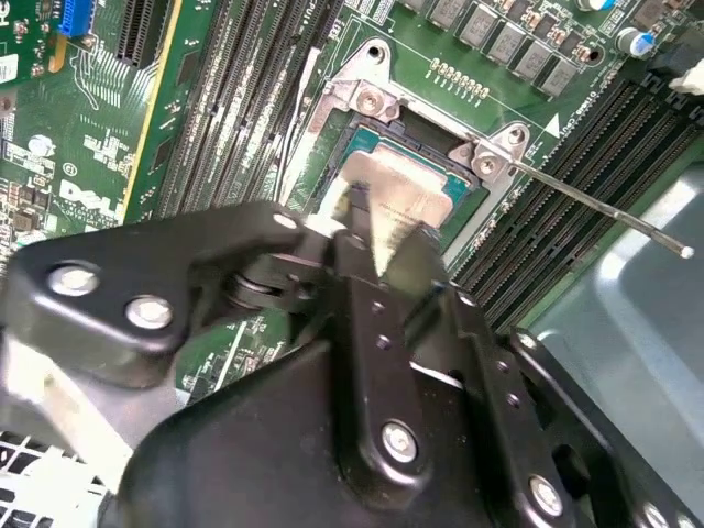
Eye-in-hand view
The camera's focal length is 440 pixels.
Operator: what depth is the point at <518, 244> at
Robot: 7 inches.
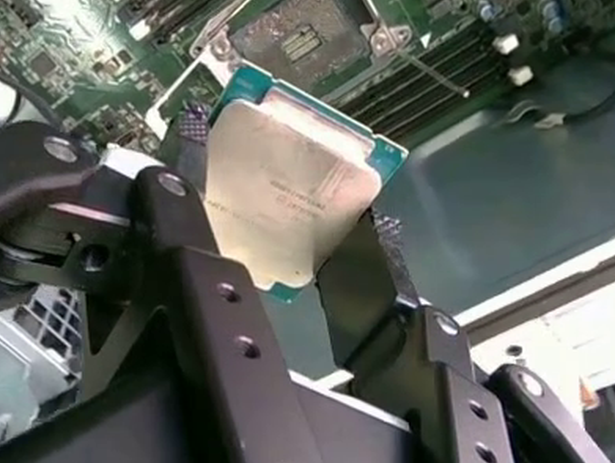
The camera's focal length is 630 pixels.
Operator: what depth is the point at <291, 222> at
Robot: 6 inches.
